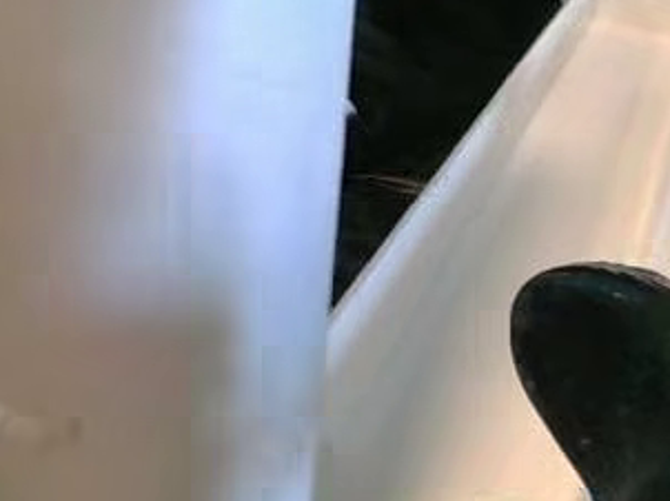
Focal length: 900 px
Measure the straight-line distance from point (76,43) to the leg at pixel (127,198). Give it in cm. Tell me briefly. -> Best guess: 1.1 cm.
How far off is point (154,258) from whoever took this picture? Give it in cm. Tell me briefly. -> Looks like 6.3 cm.
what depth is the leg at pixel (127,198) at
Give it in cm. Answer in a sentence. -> I'd say 6.0 cm.
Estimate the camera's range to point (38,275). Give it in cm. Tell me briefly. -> 6.3 cm or so.
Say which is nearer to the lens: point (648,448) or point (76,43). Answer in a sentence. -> That's point (76,43).
